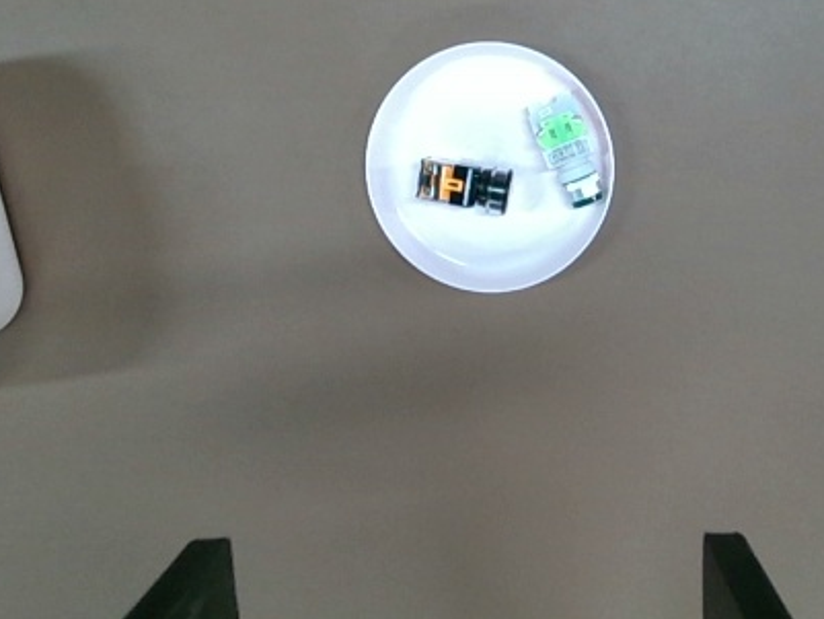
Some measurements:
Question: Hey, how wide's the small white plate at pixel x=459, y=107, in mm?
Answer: Looks like 184 mm.

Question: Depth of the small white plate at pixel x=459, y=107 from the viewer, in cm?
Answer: 59.1 cm or so.

